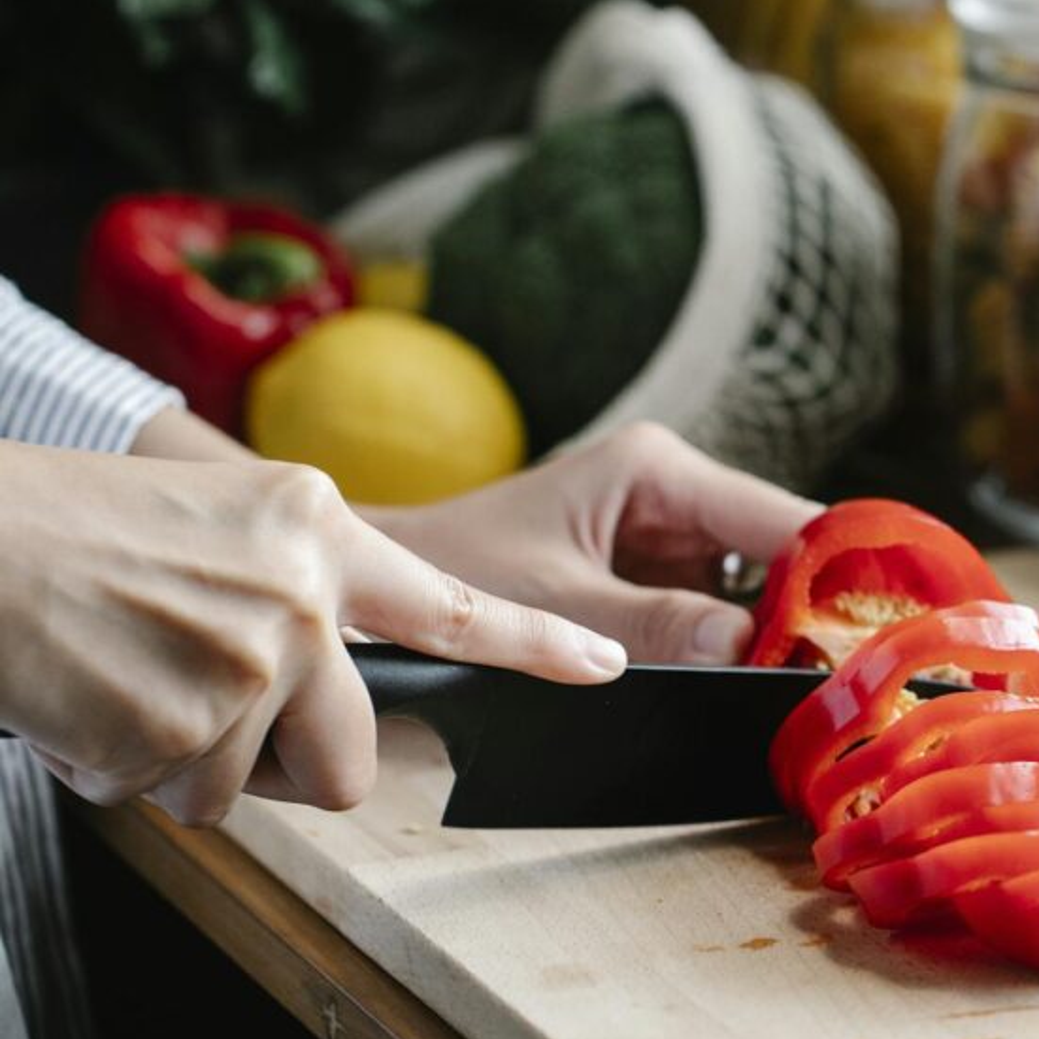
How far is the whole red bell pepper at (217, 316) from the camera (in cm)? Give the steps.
Edges: (106, 209), (290, 343)
True size ≈ 7.3 cm
Size in the image = √((290 − 106)² + (343 − 209)²) = 228 px
Focal length ≈ 5180 px
Distance from the camera = focal length × true size ÷ size in the image = 5180 × 7.3 ÷ 228 = 165.9 cm
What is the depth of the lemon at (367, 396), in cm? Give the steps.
Edges: (244, 408), (518, 408)
True size ≈ 8.2 cm
Size in the image = 518 − 244 = 274 px
Distance from the camera = focal length × true size ÷ size in the image = 5180 × 8.2 ÷ 274 = 155.0 cm
